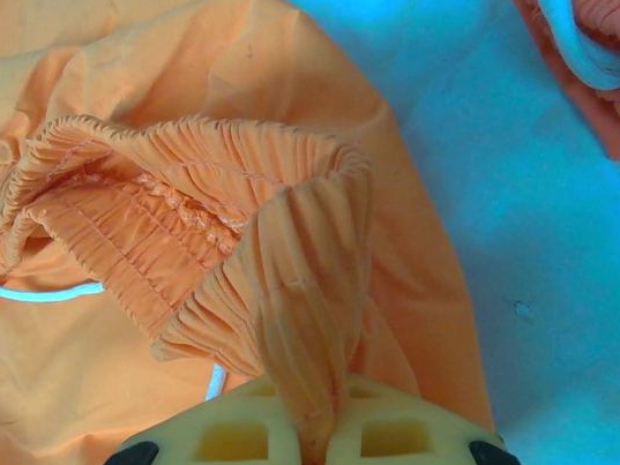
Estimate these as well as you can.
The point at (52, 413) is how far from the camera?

That's 236 millimeters.

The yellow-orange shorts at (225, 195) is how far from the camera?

That's 160 millimeters.

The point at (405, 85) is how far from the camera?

That's 166 millimeters.

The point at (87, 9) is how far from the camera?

That's 267 millimeters.

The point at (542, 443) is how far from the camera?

That's 130 millimeters.

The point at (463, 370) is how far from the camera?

That's 134 millimeters.

